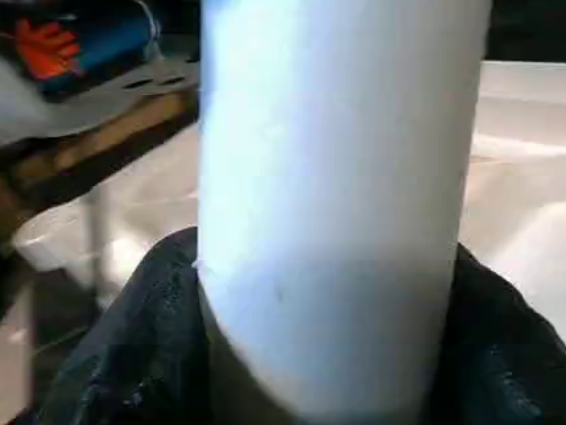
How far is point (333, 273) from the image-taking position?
7.1cm

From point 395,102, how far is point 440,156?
0.034ft

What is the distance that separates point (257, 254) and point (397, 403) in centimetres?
3.2

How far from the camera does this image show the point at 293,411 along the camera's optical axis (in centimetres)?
7.7

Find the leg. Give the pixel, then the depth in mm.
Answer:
[335, 164], 68 mm

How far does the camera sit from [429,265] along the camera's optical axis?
7.5cm

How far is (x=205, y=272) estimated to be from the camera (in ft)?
0.27

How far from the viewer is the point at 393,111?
6.8 cm

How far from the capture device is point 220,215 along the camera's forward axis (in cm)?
7.7

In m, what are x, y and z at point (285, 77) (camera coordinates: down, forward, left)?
(-0.017, 0.067, 0.000)

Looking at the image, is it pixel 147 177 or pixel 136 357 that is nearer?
pixel 136 357

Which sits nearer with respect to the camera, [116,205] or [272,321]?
[272,321]

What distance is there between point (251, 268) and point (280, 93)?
2.5 centimetres

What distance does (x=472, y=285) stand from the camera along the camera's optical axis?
86 mm

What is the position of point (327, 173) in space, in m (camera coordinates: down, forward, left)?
(-0.005, 0.069, -0.006)

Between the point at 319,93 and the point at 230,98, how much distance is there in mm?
13

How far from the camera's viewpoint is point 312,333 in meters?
0.07
